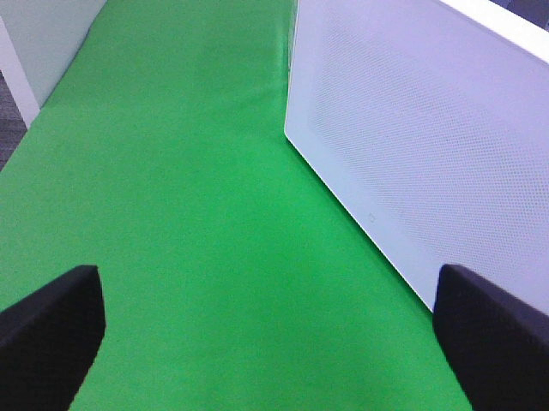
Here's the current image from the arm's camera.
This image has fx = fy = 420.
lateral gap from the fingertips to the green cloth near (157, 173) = Left: 123 millimetres.
